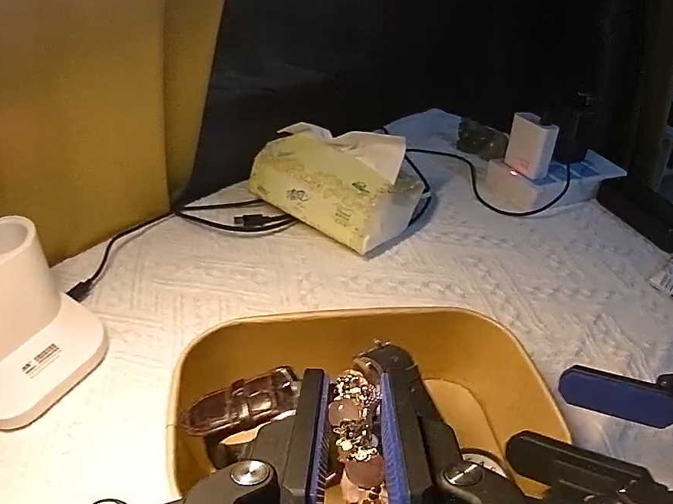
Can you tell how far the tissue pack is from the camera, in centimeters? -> 34.5 centimeters
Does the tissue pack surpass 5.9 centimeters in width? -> yes
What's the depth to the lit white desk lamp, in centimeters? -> 22.1 centimeters
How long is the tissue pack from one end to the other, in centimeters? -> 13.2 centimeters
